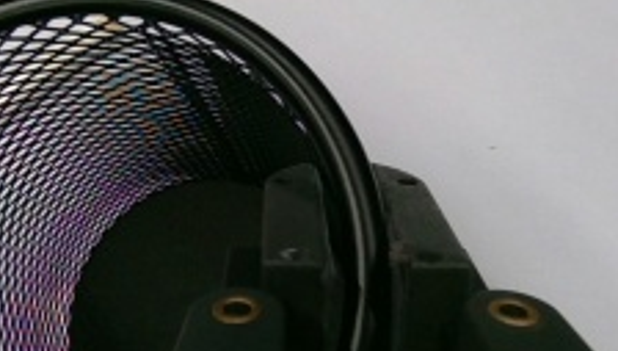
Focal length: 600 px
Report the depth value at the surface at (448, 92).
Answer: Roughly 257 mm
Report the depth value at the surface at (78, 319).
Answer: Roughly 196 mm
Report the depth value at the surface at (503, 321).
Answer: Roughly 71 mm
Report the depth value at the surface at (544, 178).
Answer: Roughly 241 mm
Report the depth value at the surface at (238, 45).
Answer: Roughly 110 mm
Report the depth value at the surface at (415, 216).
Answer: Roughly 92 mm
